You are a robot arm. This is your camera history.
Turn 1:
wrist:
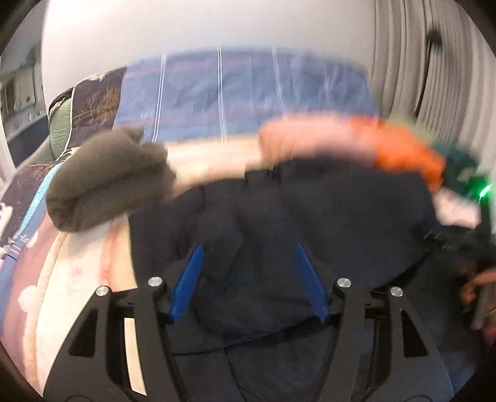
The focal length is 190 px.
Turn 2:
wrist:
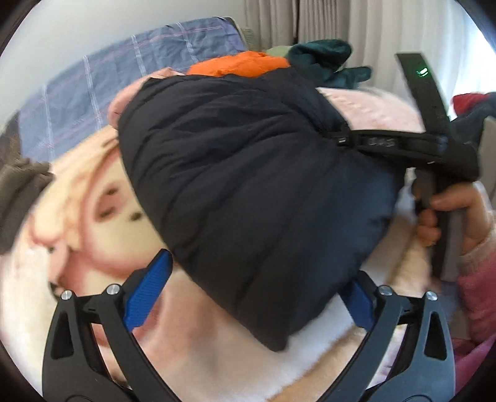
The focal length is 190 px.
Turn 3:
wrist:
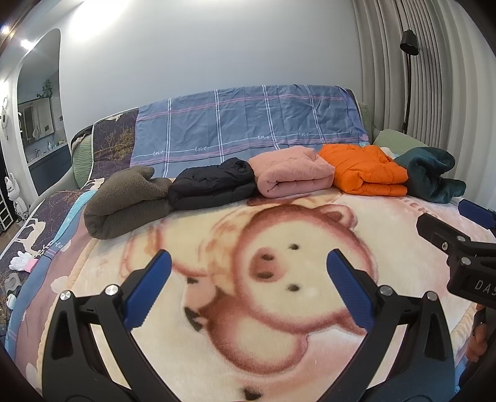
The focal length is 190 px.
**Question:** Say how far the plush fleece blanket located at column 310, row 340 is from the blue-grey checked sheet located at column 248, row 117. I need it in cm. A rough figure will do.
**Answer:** 114

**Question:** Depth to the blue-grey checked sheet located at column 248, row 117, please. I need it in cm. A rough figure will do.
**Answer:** 110

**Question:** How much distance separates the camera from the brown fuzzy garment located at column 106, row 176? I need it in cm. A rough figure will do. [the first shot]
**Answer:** 25

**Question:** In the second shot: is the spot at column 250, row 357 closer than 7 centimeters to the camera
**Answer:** No

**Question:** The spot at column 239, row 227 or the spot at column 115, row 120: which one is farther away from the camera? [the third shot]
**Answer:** spot at column 115, row 120

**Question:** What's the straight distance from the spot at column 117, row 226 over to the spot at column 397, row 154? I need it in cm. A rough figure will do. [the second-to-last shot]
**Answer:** 28

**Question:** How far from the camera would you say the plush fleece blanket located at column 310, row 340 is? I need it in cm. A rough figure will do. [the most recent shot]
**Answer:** 18

